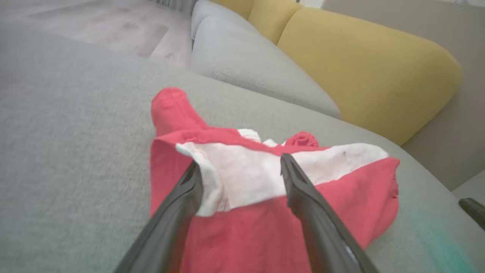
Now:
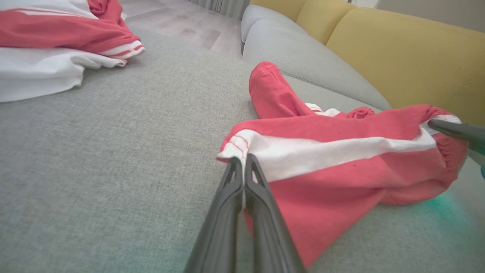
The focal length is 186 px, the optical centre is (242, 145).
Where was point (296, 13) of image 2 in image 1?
[248, 10]
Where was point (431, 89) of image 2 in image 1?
[373, 90]
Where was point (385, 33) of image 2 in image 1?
[330, 34]
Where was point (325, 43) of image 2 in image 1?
[276, 43]
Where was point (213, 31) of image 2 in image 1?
[160, 26]
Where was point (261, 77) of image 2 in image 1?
[163, 110]
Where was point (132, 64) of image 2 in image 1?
out of view
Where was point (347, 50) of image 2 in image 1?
[297, 50]
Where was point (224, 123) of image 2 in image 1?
[103, 187]
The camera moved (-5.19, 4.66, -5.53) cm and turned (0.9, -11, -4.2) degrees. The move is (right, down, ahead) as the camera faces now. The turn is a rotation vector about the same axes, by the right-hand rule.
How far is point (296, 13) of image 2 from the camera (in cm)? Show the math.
In image 1: (248, 10)
Lens distortion: small
Corrected for the turn = (248, 10) rotated by (-0.9, 11, 4.2) degrees = (294, 13)
Disparity in x = 294 − 296 = -2 px, too small to triangulate
Depth by eye ≈ 233.5 cm
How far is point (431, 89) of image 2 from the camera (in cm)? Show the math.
In image 1: (373, 90)
Lens distortion: too large to triangulate
Depth by eye ≈ 62.9 cm
